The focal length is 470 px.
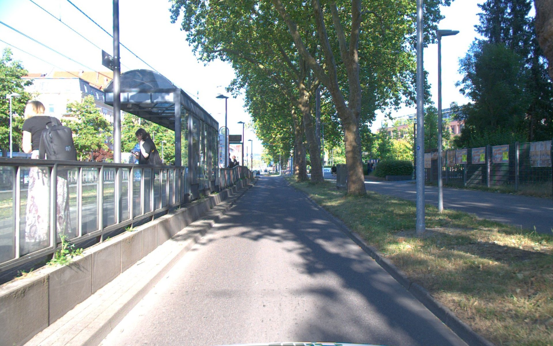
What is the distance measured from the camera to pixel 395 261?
715 cm

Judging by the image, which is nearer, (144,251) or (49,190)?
(49,190)

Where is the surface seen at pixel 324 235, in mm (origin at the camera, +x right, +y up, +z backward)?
(982, -1393, -10466)

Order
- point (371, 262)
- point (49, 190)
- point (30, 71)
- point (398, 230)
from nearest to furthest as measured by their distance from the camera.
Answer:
point (49, 190) → point (371, 262) → point (398, 230) → point (30, 71)

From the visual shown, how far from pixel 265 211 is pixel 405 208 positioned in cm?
473

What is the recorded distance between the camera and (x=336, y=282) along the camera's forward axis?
625cm

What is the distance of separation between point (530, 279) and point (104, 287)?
470 centimetres

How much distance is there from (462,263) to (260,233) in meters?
5.25

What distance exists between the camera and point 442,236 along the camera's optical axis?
811 centimetres

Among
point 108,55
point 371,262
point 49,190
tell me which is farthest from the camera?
point 371,262

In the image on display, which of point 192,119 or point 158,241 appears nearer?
point 158,241

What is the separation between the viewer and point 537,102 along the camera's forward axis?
2918 centimetres

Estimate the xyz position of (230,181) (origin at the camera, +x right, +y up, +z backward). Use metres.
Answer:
(-2.59, -0.54, -23.85)

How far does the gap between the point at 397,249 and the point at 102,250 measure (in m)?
4.62

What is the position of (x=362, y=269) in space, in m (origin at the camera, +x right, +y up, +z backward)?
(1.22, -1.42, -7.02)

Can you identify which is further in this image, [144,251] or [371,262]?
[371,262]

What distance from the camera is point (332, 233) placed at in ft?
35.6

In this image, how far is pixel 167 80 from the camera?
37.2 ft

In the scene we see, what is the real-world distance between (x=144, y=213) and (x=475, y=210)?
861 cm

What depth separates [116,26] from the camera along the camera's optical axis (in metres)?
6.97

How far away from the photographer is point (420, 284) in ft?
19.4

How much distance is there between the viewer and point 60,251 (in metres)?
4.52

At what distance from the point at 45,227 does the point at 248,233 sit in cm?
619
